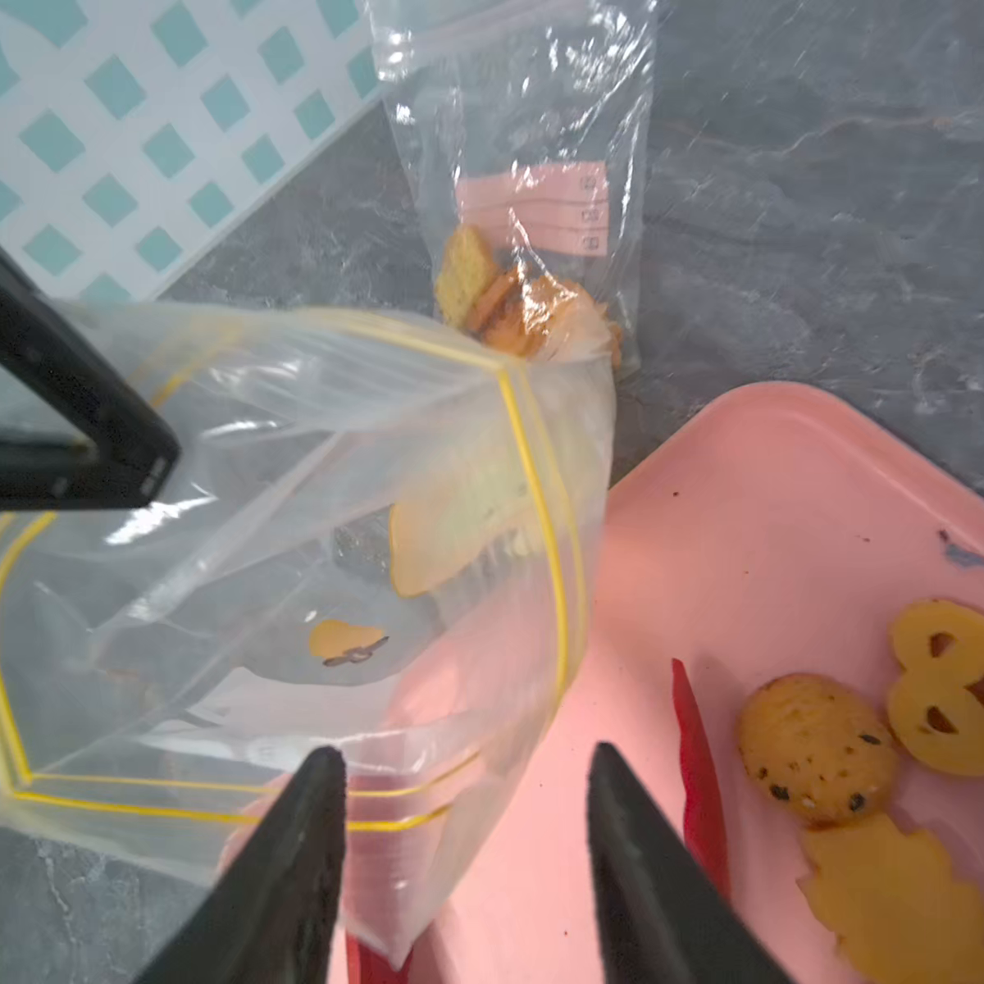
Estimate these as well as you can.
Should the leaf-shaped biscuit at (x=903, y=903) go left or right, in this view, to end up in line with the gripper?
Answer: left
Which way across the photo must the pumpkin-face biscuit at (x=962, y=690) be dragged so that it reaches the resealable bag at (x=535, y=144)? Answer right or left.
Answer: left
The leaf-shaped biscuit at (x=903, y=903) is where the resealable bag at (x=535, y=144) needs to go. Does it have to move closer to the camera or farther from the camera?
Answer: closer
